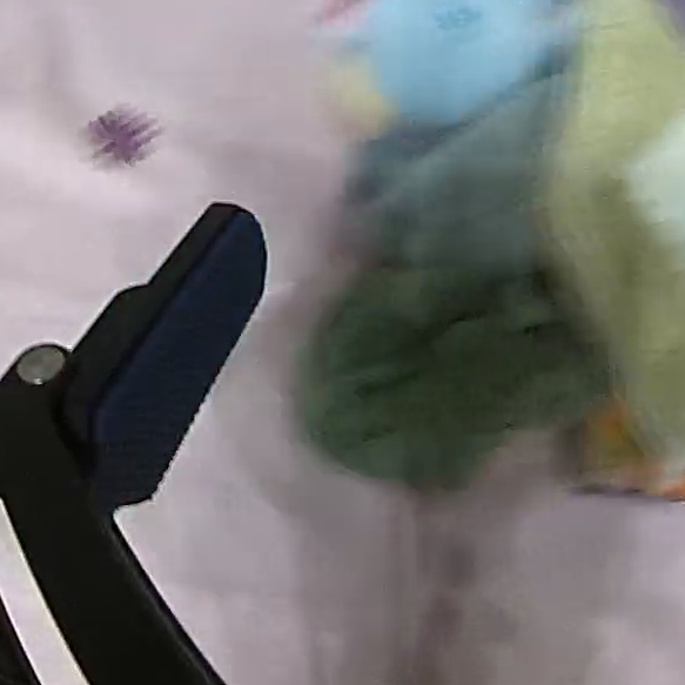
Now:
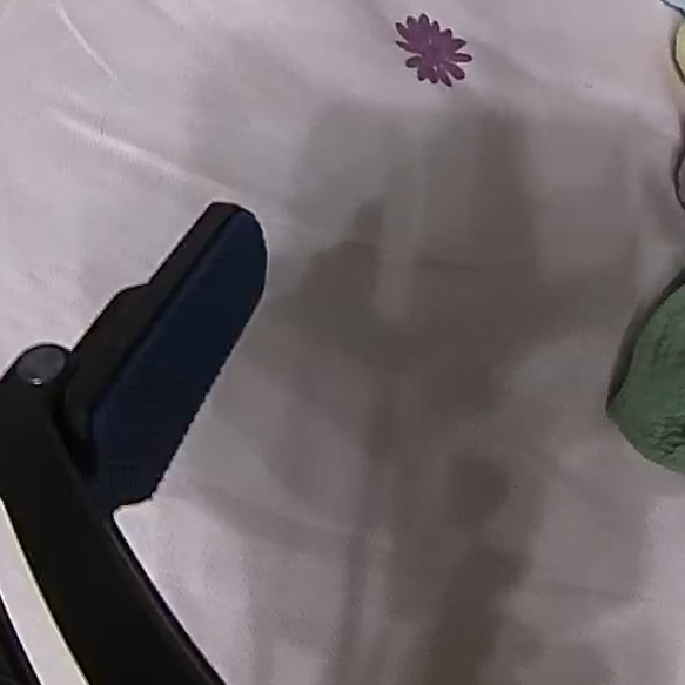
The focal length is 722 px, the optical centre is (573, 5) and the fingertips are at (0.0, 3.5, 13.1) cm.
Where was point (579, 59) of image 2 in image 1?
[258, 117]
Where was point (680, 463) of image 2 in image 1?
[369, 469]
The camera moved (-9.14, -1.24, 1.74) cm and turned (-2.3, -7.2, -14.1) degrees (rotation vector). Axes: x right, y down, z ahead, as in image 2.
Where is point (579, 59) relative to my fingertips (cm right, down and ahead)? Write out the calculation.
Same point in image 1: (258, 117)
Lens distortion: too large to triangulate
Depth: about 23.6 cm
Right of the camera = (x - centre x) * depth / focal length = (579 - 573) * 23.6 / 722 = 0.2 cm
Down from the camera = (y - centre y) * depth / focal length = (59 - 5) * 23.6 / 722 = 1.8 cm
From the fingertips = (right, down, depth) - fingertips = (0.2, 1.8, 23.6) - (0.0, 3.5, 13.1) = (0.2, -1.7, 10.5) cm
Would the fingertips close on that exact spot? no
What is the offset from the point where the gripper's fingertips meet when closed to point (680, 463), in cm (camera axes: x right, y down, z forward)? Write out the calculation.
Same point in image 1: (369, 469)
Lens distortion: too large to triangulate
Depth: about 15.8 cm
Right of the camera: about 2.8 cm
Down from the camera: about 11.9 cm
From the fingertips = (right, down, depth) - fingertips = (2.8, 11.9, 15.8) - (0.0, 3.5, 13.1) = (2.8, 8.4, 2.7) cm
Would the fingertips close on that exact spot? no
